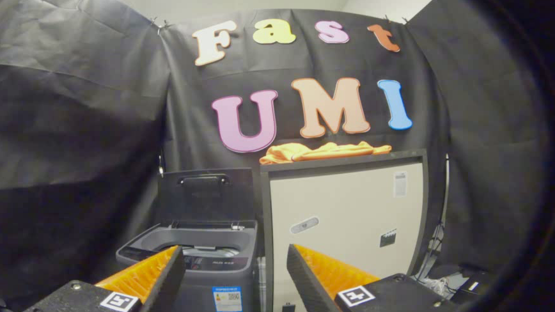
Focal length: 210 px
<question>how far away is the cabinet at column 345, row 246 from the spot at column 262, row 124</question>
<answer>around 0.660m</answer>
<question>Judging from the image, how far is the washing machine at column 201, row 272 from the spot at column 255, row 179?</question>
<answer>around 0.558m</answer>
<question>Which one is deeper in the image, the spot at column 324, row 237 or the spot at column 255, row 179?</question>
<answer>the spot at column 255, row 179</answer>
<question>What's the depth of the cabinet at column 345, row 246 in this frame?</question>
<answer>around 0.366m</answer>
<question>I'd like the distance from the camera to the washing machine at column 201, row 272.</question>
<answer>around 0.359m</answer>
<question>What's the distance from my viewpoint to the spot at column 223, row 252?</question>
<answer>around 0.605m</answer>
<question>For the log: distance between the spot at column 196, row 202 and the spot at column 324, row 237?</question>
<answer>around 0.453m</answer>
